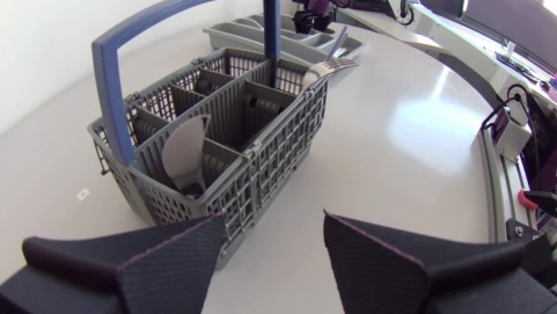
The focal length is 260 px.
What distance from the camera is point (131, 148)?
0.164 metres

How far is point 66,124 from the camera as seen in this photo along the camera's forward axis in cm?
38.1

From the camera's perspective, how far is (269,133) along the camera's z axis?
0.203 m

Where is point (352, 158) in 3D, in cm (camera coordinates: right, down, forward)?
(10.6, 0.2, 36.5)

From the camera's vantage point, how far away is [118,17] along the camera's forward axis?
0.542m

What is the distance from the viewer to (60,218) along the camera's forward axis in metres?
0.245

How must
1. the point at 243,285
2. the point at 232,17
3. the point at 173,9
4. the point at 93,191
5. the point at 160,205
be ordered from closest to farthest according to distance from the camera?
the point at 173,9 < the point at 160,205 < the point at 243,285 < the point at 93,191 < the point at 232,17

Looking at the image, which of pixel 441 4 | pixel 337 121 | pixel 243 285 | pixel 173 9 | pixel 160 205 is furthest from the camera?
pixel 441 4

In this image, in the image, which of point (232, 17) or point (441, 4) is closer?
point (232, 17)

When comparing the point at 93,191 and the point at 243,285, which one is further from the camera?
the point at 93,191

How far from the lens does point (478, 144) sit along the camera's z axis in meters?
0.419

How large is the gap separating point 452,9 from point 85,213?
6.138 feet

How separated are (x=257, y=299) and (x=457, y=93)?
69.2 cm

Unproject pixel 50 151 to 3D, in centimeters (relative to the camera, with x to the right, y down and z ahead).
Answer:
(-39.3, -0.7, 32.7)

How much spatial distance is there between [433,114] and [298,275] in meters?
0.443

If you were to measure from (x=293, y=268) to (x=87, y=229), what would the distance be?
24.1cm

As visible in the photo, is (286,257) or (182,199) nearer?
(182,199)

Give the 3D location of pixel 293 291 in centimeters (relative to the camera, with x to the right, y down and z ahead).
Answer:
(1.5, 12.7, 22.5)

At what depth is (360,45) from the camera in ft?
2.143

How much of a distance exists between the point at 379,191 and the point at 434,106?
0.327 m

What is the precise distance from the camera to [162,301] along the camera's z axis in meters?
0.052

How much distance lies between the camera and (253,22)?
2.071ft

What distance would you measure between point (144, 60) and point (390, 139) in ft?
1.973
